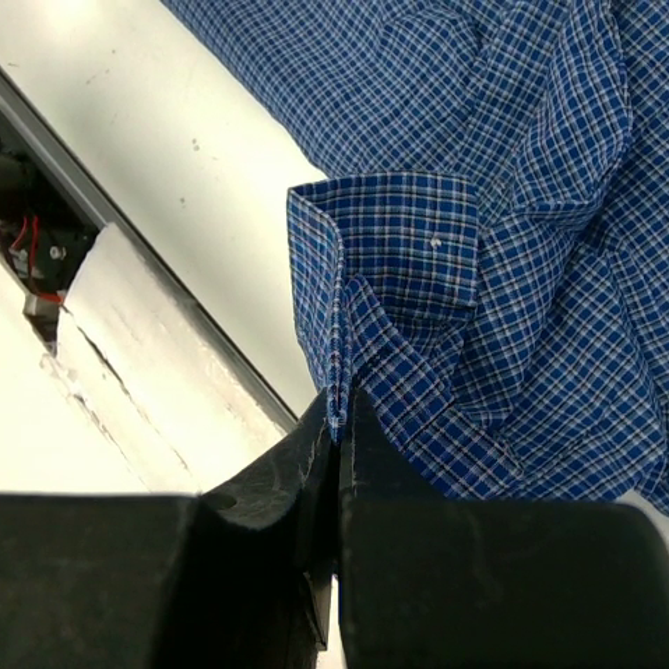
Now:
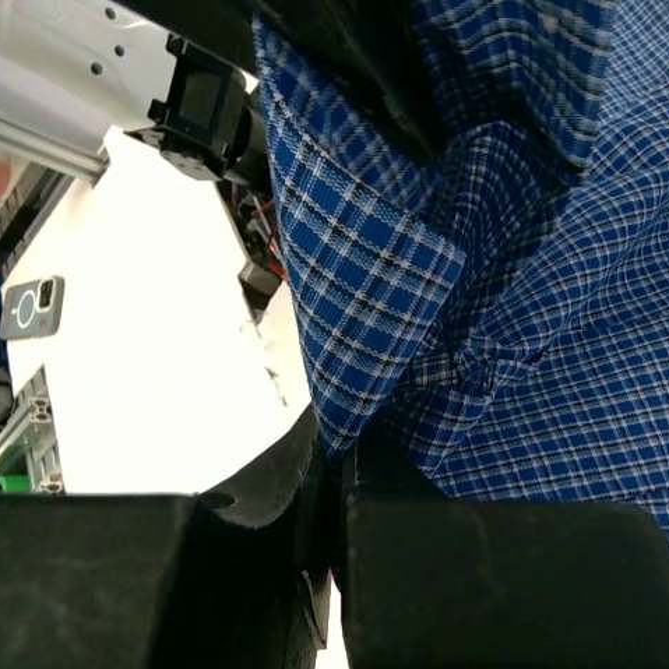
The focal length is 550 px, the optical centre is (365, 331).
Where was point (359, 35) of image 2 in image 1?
moved
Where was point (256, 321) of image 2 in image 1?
[52, 352]
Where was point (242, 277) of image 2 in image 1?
[28, 312]
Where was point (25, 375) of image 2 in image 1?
out of view
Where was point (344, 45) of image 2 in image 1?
moved
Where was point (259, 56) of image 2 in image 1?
moved
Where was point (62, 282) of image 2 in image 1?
out of view
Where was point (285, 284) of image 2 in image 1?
[63, 311]
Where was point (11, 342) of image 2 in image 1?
out of view
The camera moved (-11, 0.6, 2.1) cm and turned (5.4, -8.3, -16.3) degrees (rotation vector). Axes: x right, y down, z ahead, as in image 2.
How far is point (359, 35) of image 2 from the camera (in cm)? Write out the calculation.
Same point in image 1: it moved, so can't triangulate
Depth ~ 9.7 cm
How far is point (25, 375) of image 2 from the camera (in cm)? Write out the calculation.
Same point in image 1: out of view, so can't triangulate
Depth ~ 77.3 cm
